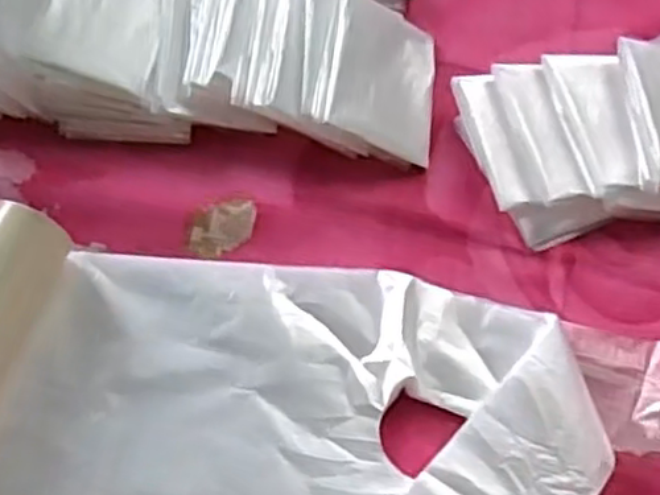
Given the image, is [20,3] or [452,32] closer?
[20,3]

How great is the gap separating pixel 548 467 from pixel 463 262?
10.9 cm

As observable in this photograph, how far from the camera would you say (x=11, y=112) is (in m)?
0.45

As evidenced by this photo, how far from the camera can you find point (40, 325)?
400 millimetres

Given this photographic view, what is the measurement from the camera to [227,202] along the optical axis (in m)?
0.44

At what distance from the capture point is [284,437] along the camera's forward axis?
1.278 ft

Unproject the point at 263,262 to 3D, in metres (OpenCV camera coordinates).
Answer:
(-0.032, 0.007, 0.428)

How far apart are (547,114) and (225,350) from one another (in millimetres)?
204

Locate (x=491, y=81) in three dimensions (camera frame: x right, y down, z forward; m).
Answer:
(0.085, -0.088, 0.467)

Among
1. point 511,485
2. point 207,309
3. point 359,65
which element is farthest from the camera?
point 359,65

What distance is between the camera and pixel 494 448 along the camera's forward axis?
376 millimetres

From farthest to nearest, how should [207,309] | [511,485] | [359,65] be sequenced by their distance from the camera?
[359,65] > [207,309] > [511,485]

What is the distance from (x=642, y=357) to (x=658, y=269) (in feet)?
0.16

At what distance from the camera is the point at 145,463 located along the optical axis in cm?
38.0

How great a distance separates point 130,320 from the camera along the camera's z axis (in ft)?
1.33

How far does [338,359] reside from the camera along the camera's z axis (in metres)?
0.40

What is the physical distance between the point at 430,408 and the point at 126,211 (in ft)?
0.58

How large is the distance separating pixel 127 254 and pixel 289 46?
0.13 m

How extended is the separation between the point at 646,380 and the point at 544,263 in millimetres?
73

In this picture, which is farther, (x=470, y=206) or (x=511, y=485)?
(x=470, y=206)

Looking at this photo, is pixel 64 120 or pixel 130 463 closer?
pixel 130 463

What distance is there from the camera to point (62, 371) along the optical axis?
1.288ft

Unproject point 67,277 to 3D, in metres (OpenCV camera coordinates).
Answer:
(-0.121, 0.014, 0.410)
